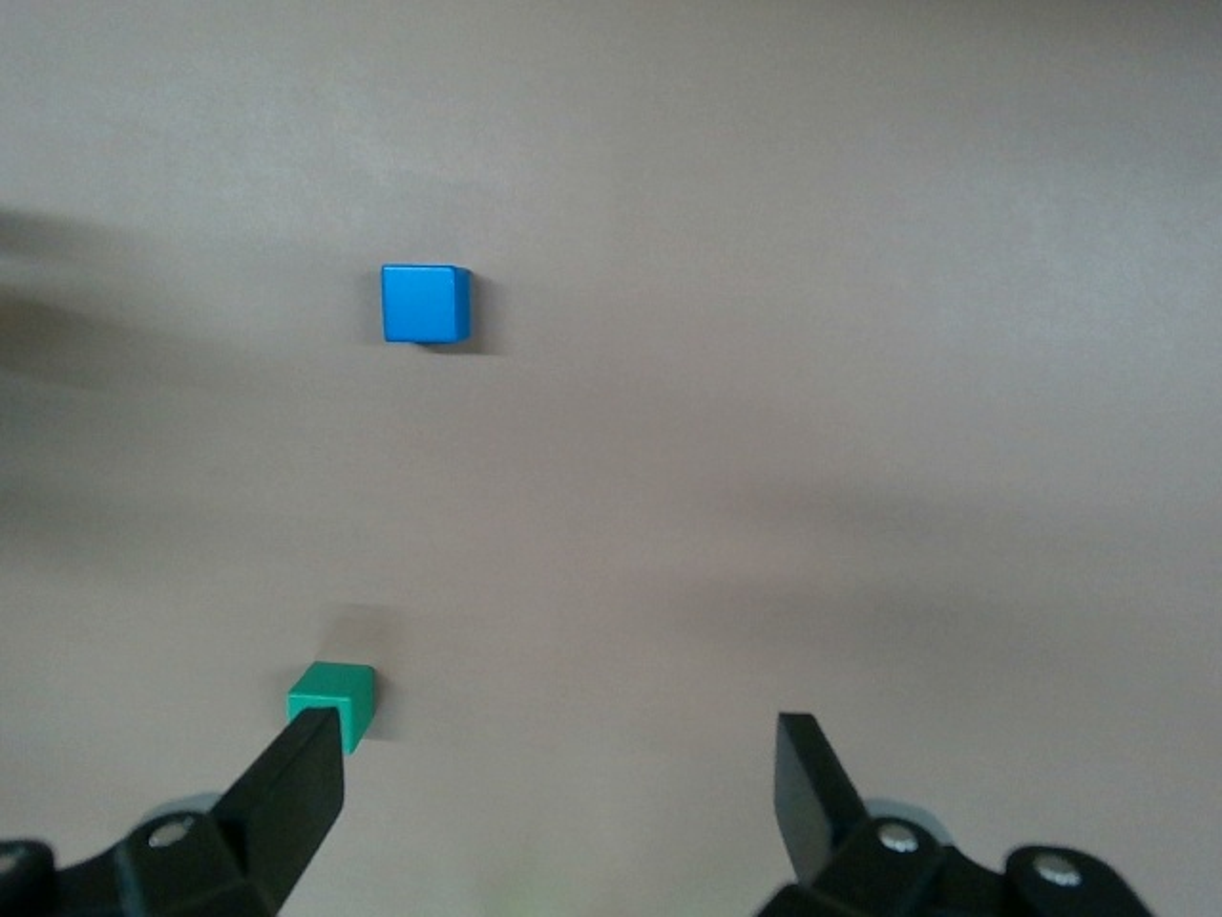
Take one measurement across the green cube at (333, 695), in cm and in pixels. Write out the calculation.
Actual size ≈ 6.2 cm
Edges: (302, 677), (371, 718)
Size in the image = √((371 − 302)² + (718 − 677)²) = 80 px
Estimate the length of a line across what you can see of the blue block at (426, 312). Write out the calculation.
Actual size ≈ 4.9 cm
Edges: (426, 266), (426, 342)
Size in the image = 342 − 266 = 76 px
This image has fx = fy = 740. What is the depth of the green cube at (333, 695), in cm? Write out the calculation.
Distance from the camera = focal length × actual size ÷ size in the image = 740 × 6.2 ÷ 80 = 57.4 cm
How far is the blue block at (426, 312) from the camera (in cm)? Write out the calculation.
Distance from the camera = focal length × actual size ÷ size in the image = 740 × 4.9 ÷ 76 = 47.7 cm
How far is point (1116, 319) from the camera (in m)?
0.533
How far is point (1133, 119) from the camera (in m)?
0.502
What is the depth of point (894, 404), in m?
0.547
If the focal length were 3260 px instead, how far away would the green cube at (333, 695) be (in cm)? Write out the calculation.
Distance from the camera = focal length × actual size ÷ size in the image = 3260 × 6.2 ÷ 80 = 252.7 cm
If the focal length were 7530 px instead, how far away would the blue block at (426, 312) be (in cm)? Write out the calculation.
Distance from the camera = focal length × actual size ÷ size in the image = 7530 × 4.9 ÷ 76 = 485.5 cm
